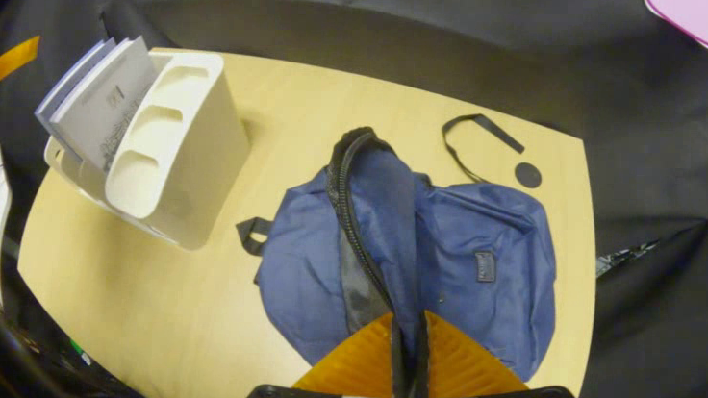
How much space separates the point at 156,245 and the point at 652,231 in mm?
1141

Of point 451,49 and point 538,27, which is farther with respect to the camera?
point 451,49

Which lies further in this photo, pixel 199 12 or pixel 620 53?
pixel 199 12

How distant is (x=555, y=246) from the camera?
417 mm

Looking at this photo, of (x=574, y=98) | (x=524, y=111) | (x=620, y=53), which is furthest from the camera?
(x=524, y=111)

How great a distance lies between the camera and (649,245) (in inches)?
24.05

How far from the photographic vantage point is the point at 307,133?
21.01 inches

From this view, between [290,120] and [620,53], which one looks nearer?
[620,53]

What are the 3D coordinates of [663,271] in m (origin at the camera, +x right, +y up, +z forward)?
(0.820, -0.252, 0.501)

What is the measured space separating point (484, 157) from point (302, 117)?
342 millimetres

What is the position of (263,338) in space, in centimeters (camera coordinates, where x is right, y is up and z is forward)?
(-13.3, -21.4, 37.2)

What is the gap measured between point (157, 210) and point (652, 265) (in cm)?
110.9

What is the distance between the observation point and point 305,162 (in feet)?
1.653

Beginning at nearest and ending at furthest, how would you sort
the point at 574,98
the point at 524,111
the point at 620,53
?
the point at 620,53, the point at 574,98, the point at 524,111

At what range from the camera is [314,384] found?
0.086 meters

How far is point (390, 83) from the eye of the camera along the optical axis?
23.47 inches

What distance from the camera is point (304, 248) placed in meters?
0.402

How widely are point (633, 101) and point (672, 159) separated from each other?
194 millimetres

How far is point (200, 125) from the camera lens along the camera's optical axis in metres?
0.343

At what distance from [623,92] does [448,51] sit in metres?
0.325

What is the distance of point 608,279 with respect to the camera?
738 mm

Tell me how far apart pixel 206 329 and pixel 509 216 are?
1.564 ft

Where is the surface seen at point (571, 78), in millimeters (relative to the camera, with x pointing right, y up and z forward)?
(357, 232, 387)
